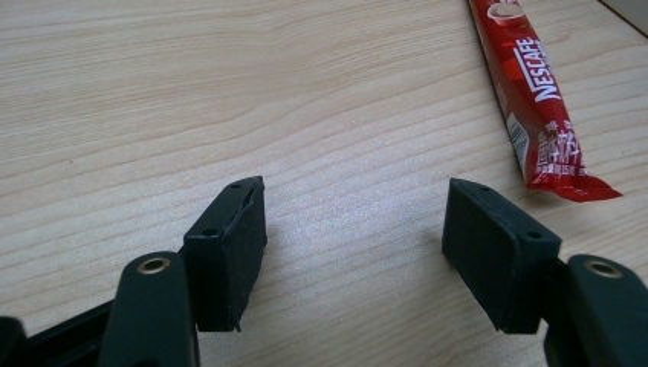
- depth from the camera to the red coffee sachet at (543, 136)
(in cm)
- 11.1 centimetres
